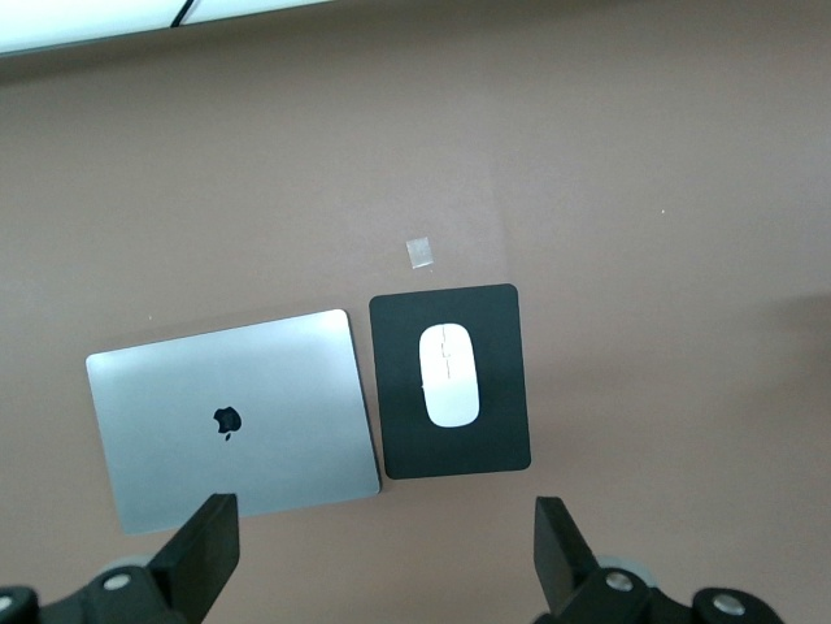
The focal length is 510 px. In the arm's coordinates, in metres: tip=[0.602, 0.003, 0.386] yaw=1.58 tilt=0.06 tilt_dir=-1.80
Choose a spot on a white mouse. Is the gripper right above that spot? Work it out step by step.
White mouse: pixel (446, 350)
Going straight down, the gripper lands at: (430, 348)
Offset right in the picture ≈ 0.017 m
Offset up in the picture ≈ -0.002 m
Picture right, in the arm's axes = (cos(yaw), sin(yaw)) = (cos(1.58), sin(1.58)) = (-0.009, 1.000)
Picture up, in the arm's axes = (-sin(yaw), cos(yaw)) = (-1.000, -0.009)
Move = offset right · picture right + offset up · picture up = 0.017 · (-0.009, 1.000) + (-0.002) · (-1.000, -0.009) = (0.002, 0.017) m
New position = tip + move = (0.602, 0.003) + (0.002, 0.017) = (0.604, 0.020) m
Distance to move = √(0.002² + 0.017²) = 0.017 m
Lined up (within 0.02 m)? 0.017 < 0.02, so yes
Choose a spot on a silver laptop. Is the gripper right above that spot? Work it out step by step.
Silver laptop: pixel (252, 410)
Going straight down, the gripper lands at: (430, 348)
Offset right in the picture ≈ -0.199 m
Offset up in the picture ≈ -0.066 m
Picture right, in the arm's axes = (cos(yaw), sin(yaw)) = (cos(1.58), sin(1.58)) = (-0.009, 1.000)
Picture up, in the arm's axes = (-sin(yaw), cos(yaw)) = (-1.000, -0.009)
Move = offset right · picture right + offset up · picture up = -0.199 · (-0.009, 1.000) + (-0.066) · (-1.000, -0.009) = (0.068, -0.198) m
New position = tip + move = (0.602, 0.003) + (0.068, -0.198) = (0.670, -0.195) m
Distance to move = √(0.068² + (-0.198)²) = 0.209 m
Lined up (within 0.02 m)? 0.209 ≥ 0.02, so no
